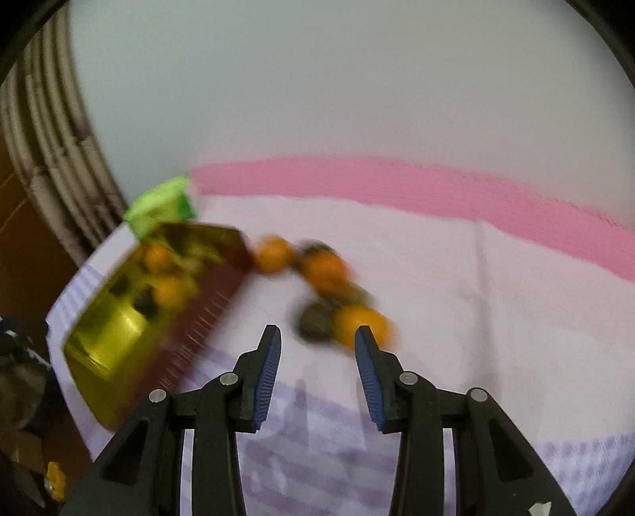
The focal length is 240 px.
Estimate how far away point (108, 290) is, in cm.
23.2
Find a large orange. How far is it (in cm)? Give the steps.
Location: (325, 271)
Edges: (312, 255), (344, 293)
Apparent size = √((344 − 312)² + (293 − 255)²) = 50 px
Actual size ≈ 4.4 cm
Distance = focal length × actual size / apparent size = 240 × 4.4 / 50 = 21.1 cm
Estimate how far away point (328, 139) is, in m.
0.415
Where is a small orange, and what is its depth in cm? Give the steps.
Location: (349, 318)
Edges: (332, 327), (391, 327)
Apparent size = 391 − 332 = 59 px
Actual size ≈ 4.4 cm
Distance = focal length × actual size / apparent size = 240 × 4.4 / 59 = 17.9 cm
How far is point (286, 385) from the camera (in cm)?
17.1
